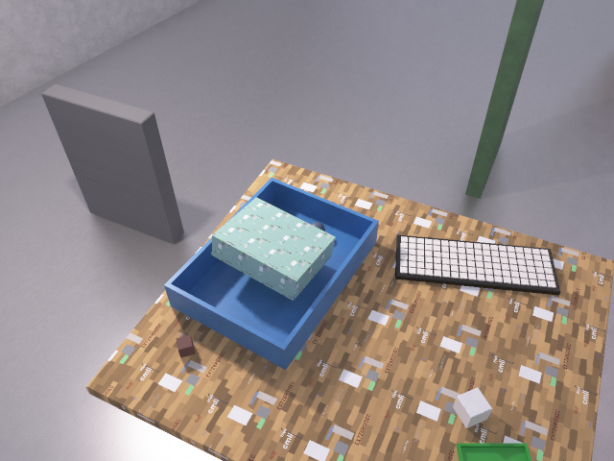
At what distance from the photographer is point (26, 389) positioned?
1.911 metres

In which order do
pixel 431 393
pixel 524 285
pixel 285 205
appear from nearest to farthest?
pixel 431 393 < pixel 524 285 < pixel 285 205

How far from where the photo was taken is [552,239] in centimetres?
237.6

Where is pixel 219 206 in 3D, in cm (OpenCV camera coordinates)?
(-40.8, -11.4, 254.6)

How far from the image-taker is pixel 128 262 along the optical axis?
2.311 m

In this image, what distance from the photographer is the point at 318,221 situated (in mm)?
1368

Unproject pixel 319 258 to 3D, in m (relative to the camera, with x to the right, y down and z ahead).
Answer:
(0.028, 0.060, 1.169)

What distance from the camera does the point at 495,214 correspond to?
2487mm

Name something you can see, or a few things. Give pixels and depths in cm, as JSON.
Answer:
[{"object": "keyboard", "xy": [476, 264], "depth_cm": 124.7}, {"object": "cube", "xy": [472, 407], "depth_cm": 97.9}]

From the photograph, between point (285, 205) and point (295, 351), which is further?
point (285, 205)

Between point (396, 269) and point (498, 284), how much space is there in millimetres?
224

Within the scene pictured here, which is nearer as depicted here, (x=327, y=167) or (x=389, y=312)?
(x=389, y=312)

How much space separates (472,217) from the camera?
247.5 centimetres

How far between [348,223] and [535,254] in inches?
17.23

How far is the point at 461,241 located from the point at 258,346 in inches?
21.71

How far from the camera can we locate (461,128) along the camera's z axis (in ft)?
9.672

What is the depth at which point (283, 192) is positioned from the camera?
1.373 metres

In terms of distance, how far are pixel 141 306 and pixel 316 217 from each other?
1.086 metres
